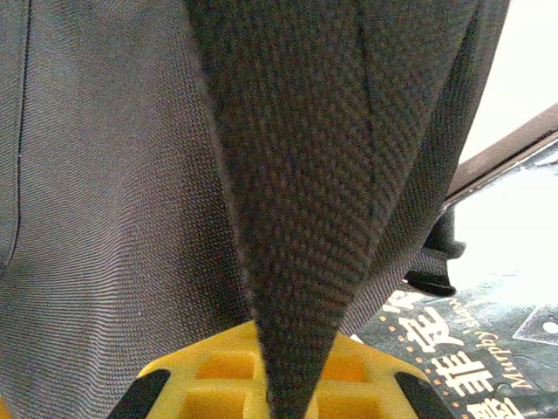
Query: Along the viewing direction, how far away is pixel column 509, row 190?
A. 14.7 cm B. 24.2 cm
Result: A
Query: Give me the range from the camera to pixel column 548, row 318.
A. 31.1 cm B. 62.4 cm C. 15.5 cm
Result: C
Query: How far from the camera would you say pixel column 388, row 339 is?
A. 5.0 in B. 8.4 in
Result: B
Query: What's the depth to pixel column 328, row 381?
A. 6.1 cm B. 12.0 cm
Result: A
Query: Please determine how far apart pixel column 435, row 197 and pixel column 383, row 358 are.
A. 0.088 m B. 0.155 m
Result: A
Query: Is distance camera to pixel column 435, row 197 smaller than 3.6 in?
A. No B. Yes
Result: A
